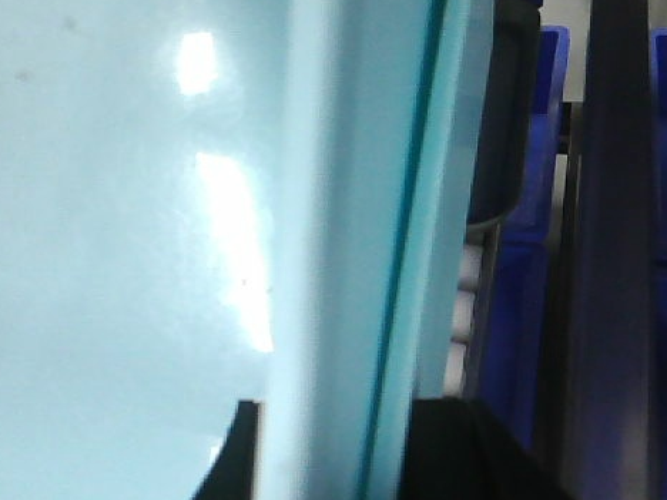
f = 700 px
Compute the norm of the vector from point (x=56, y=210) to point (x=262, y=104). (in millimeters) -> 72 mm.
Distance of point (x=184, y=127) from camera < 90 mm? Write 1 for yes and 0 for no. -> 0
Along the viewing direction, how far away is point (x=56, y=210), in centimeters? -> 20.9 cm.
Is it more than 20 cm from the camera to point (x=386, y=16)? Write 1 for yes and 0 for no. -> 0
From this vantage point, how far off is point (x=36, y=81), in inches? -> 8.3 in.
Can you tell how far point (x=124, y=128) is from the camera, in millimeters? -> 200 mm.
